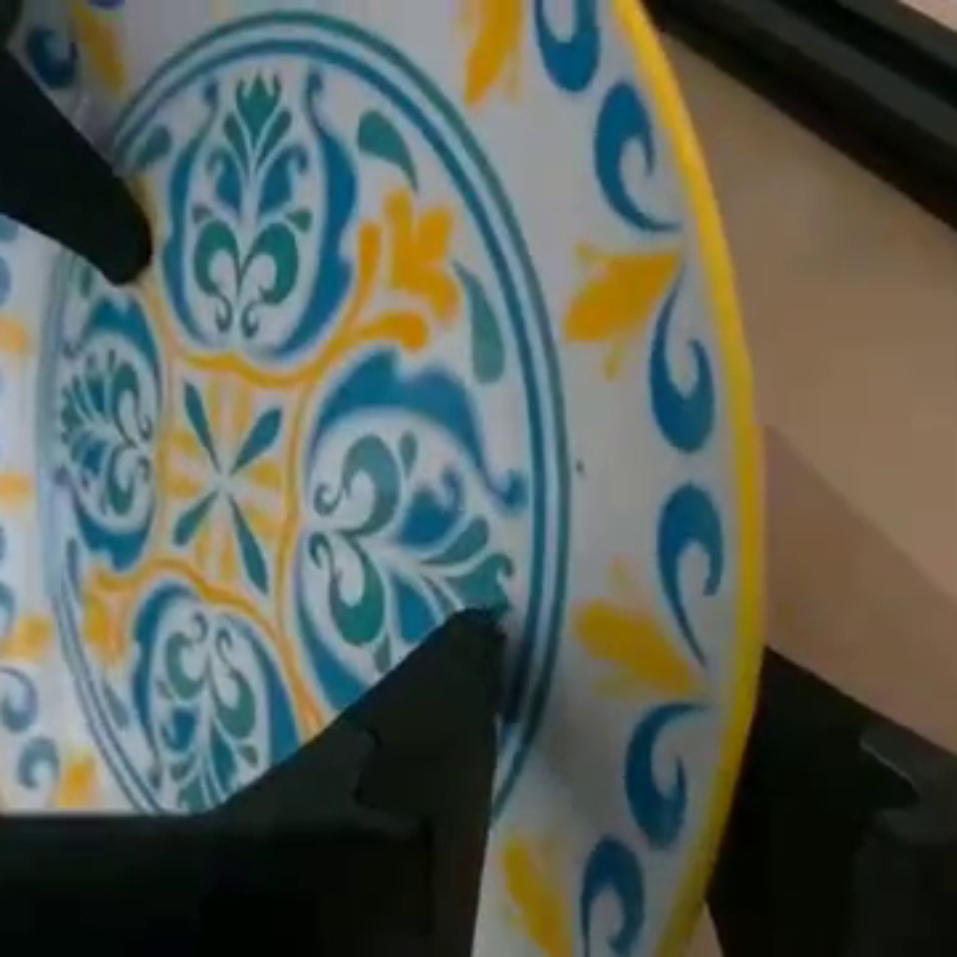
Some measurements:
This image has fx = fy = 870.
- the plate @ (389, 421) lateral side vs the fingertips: Left
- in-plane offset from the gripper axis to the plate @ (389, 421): Left: 25 millimeters, then up: 23 millimeters
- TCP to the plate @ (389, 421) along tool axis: 15 millimeters
